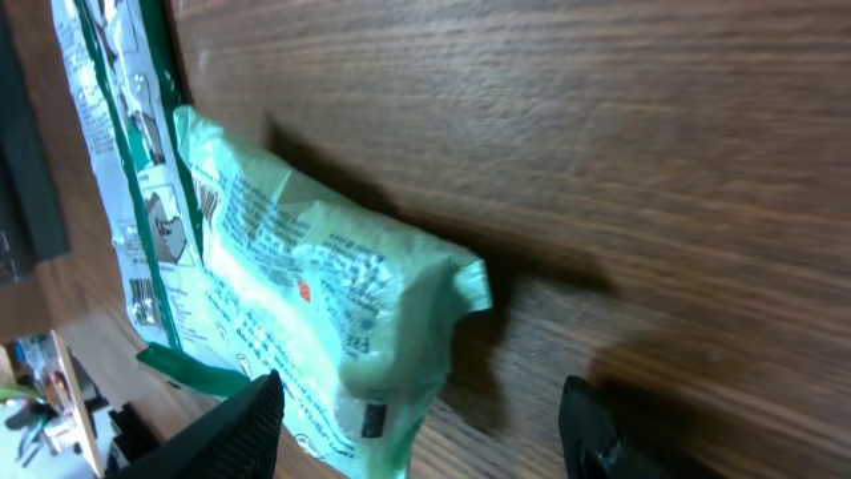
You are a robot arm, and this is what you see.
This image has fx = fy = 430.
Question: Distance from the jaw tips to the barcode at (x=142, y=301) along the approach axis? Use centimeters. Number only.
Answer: 14.9

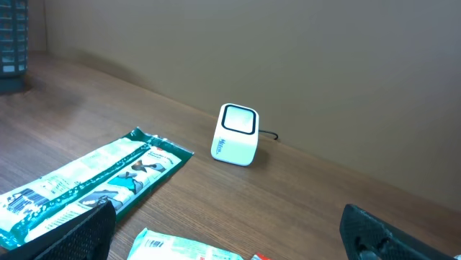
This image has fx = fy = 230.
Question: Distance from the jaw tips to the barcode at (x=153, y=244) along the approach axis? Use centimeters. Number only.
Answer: 10.8

